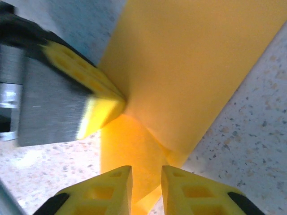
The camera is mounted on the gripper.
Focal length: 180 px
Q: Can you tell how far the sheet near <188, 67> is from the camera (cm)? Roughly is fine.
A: 11 cm
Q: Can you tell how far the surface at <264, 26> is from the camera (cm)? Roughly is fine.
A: 9 cm
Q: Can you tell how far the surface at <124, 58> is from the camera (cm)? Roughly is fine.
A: 14 cm
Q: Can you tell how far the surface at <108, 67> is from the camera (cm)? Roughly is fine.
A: 14 cm
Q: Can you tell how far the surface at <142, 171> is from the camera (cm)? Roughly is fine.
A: 13 cm
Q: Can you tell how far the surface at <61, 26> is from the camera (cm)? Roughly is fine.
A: 17 cm
